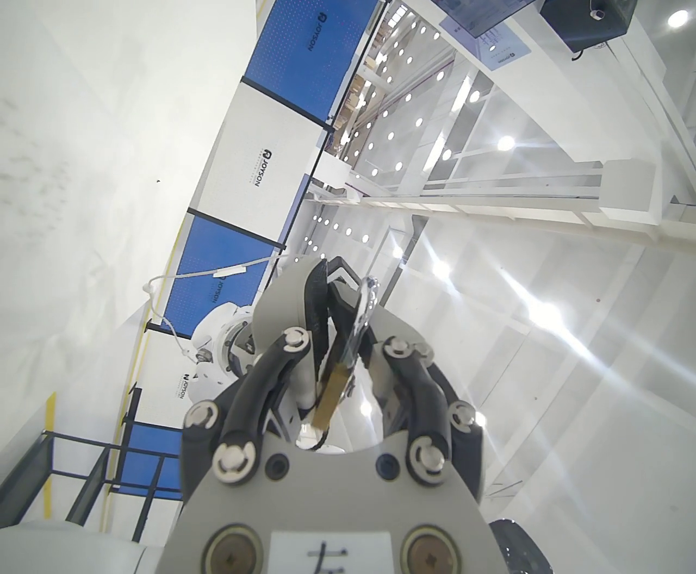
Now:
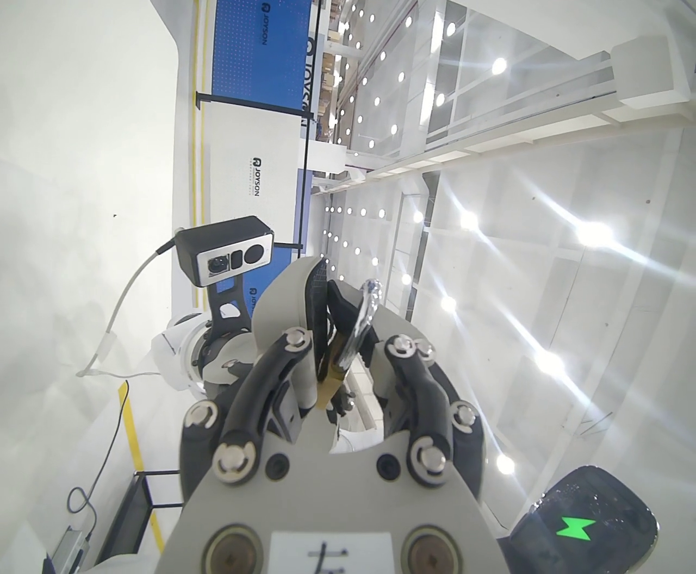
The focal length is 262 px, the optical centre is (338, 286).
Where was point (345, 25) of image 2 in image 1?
[383, 56]
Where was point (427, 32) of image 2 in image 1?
[453, 91]
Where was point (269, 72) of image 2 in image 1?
[305, 75]
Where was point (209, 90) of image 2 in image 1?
[245, 72]
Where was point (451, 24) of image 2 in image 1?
[476, 92]
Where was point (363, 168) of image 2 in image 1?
[360, 191]
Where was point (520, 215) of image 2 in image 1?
[487, 279]
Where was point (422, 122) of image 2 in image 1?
[425, 169]
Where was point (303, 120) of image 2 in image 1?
[324, 132]
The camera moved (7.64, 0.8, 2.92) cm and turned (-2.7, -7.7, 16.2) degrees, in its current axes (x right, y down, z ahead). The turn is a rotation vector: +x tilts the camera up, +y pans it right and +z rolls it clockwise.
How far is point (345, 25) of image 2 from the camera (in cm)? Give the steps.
In image 1: (383, 56)
Lens distortion: too large to triangulate
Depth ≈ 498.1 cm
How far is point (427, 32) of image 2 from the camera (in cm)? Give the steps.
In image 1: (453, 91)
Lens distortion: too large to triangulate
Depth ≈ 396.5 cm
